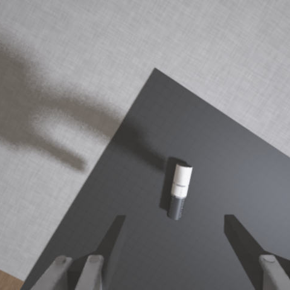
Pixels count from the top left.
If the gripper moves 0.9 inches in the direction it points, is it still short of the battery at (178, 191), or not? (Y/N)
Y

